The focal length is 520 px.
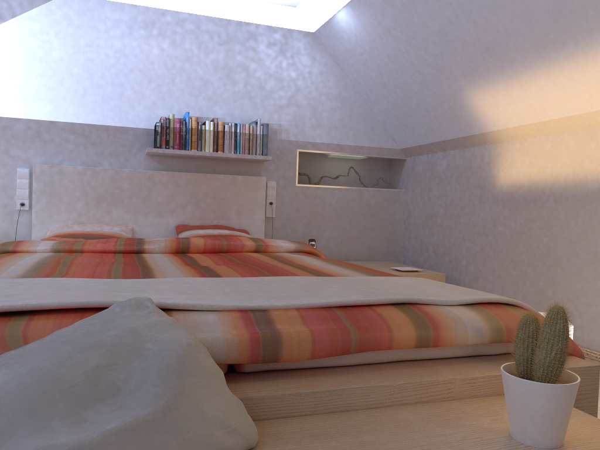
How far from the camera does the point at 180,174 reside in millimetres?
3863

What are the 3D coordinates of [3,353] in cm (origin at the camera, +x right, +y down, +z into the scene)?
(-56, 24, 99)

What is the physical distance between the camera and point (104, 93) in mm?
3764

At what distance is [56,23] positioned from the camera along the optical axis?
364 centimetres

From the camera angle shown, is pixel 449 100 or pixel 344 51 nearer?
pixel 449 100

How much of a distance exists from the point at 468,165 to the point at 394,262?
3.89 feet

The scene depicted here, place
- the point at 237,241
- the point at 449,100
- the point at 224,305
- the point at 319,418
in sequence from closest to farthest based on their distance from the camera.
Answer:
the point at 319,418, the point at 224,305, the point at 237,241, the point at 449,100

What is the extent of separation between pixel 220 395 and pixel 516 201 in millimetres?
2881

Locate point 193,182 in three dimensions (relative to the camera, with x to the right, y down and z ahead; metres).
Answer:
(-0.80, -0.32, 3.90)

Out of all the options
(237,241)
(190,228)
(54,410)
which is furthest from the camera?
(190,228)

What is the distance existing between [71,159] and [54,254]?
4.45ft

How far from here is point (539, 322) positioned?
1.04 m

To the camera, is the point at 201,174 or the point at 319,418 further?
the point at 201,174

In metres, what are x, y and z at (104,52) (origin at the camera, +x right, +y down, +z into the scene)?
(-1.41, -1.25, 3.75)

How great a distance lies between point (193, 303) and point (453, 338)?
662 millimetres

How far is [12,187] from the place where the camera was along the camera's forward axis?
359 cm

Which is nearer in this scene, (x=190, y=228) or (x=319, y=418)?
(x=319, y=418)

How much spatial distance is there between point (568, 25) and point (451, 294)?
1688 millimetres

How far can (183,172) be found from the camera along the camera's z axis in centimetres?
387

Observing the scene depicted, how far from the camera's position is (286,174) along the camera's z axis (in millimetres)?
4245

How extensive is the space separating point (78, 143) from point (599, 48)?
10.7 feet

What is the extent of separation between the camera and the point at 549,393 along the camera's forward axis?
96 cm

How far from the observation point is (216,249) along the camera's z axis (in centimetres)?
294
